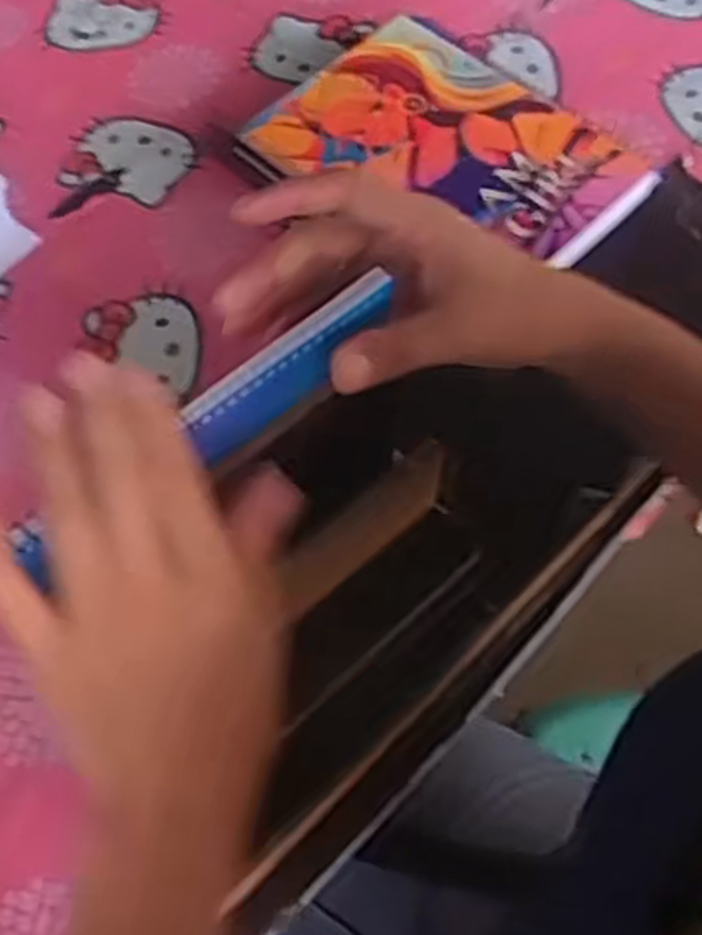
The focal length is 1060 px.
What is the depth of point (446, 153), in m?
0.621
